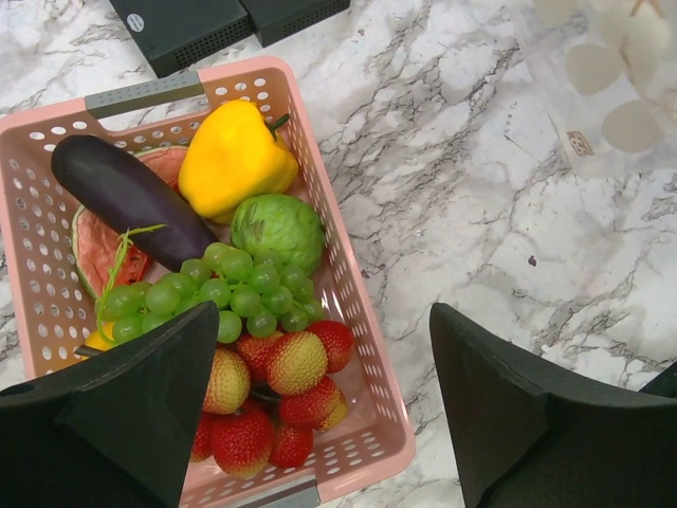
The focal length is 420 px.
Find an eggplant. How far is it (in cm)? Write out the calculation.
Pixel: (104, 177)
Opposite edges: (109, 226), (153, 173)
Span in the image = √((153 − 109)² + (226 − 173)²) = 69 px
Physical span ≈ 4.9 cm
Depth = focal length × physical span / span in the image = 420 × 4.9 / 69 = 29.8 cm
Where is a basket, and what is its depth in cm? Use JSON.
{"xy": [363, 452], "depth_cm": 27.0}
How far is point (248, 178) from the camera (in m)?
0.298
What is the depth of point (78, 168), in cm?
27.2
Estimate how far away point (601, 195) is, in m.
0.390
